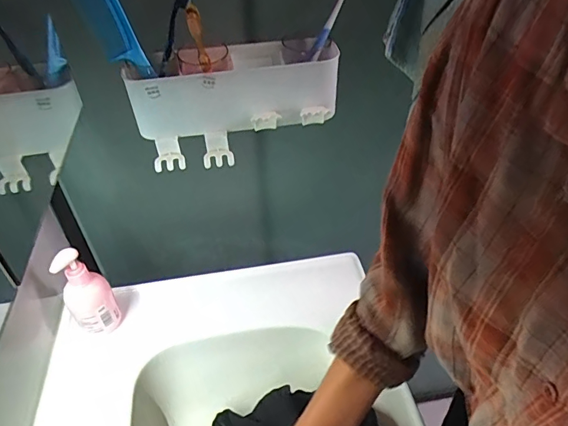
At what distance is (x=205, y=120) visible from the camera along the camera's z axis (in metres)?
0.57

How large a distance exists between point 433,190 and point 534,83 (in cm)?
13.3

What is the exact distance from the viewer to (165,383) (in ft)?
2.18

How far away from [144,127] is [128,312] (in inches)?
11.98

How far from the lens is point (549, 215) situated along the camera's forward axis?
0.23m

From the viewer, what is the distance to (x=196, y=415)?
0.68 m

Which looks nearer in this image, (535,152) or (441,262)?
(535,152)

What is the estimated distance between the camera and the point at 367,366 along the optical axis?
0.44 m

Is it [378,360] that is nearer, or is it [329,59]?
[378,360]

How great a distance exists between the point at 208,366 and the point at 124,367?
0.14 metres

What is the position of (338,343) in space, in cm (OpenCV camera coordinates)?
(5.5, 13.3, 46.0)

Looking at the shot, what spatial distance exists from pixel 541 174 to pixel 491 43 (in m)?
0.08

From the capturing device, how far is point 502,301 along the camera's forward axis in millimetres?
267

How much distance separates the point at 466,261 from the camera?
28.8 centimetres

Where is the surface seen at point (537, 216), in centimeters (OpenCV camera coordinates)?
(13.5, 0.2, 24.1)

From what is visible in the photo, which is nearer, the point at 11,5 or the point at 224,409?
the point at 11,5

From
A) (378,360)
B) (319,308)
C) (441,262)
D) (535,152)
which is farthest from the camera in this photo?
(319,308)

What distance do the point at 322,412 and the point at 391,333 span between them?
108 mm

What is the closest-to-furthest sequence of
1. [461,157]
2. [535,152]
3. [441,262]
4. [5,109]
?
[535,152] < [461,157] < [441,262] < [5,109]

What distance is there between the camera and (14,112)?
54.0 cm

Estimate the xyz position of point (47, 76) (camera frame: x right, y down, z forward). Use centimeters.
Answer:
(-28.9, -16.7, 55.1)

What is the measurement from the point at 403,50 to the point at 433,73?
31.9 centimetres

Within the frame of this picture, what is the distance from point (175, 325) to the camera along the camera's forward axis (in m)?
0.74
